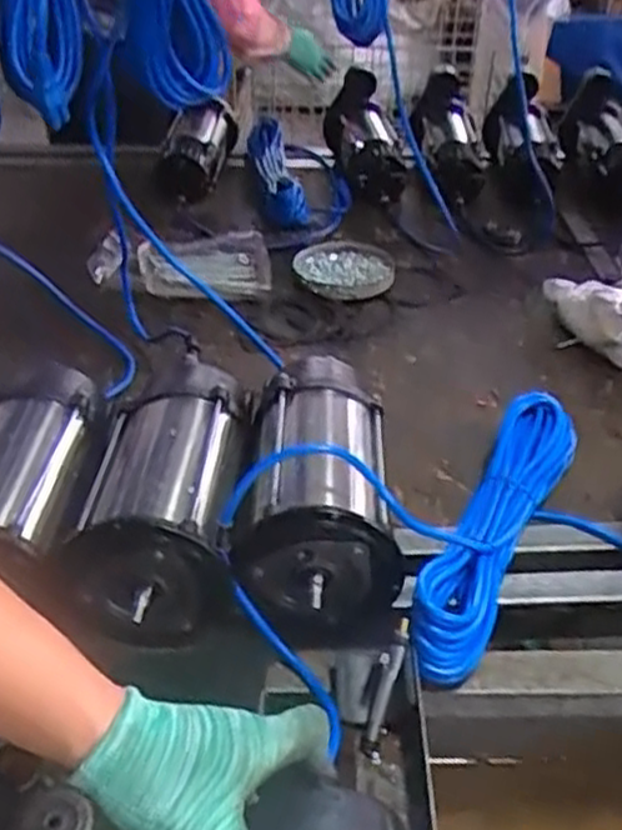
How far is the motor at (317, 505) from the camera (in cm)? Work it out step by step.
Edge pixels: (300, 357), (340, 640)
Actual span ≈ 26.2 cm
Span in pixels = √((340 − 300)² + (640 − 357)²) = 286 px
Focal length ≈ 860 px
Depth = focal length × actual span ÷ span in pixels = 860 × 26.2 ÷ 286 = 78.8 cm
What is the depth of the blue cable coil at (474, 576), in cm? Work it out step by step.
Edge pixels: (551, 394), (422, 676)
Actual span ≈ 28.7 cm
Span in pixels = √((551 − 422)² + (676 − 394)²) = 310 px
Depth = focal length × actual span ÷ span in pixels = 860 × 28.7 ÷ 310 = 79.6 cm
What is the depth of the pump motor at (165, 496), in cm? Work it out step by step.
Edge pixels: (225, 371), (116, 638)
Actual span ≈ 26.3 cm
Span in pixels = √((225 − 116)² + (638 − 371)²) = 288 px
Depth = focal length × actual span ÷ span in pixels = 860 × 26.3 ÷ 288 = 78.5 cm
